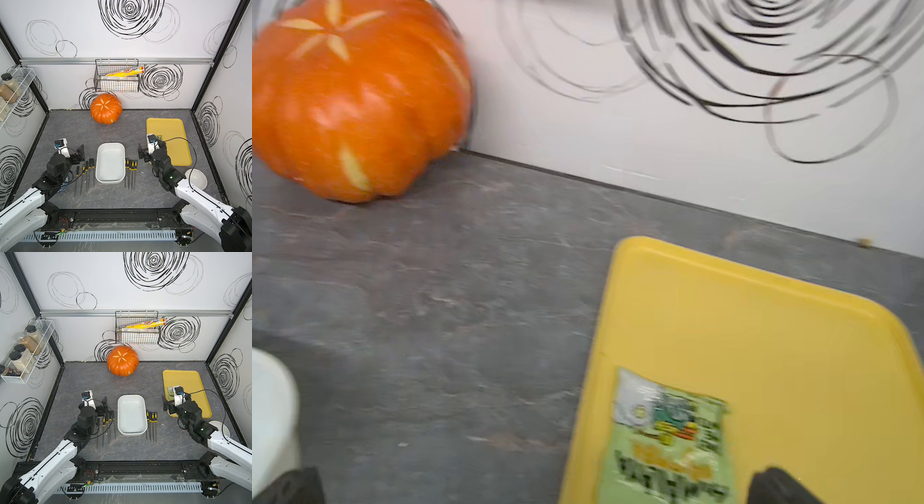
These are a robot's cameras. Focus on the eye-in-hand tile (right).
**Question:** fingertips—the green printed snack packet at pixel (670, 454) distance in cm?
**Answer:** 24.8 centimetres

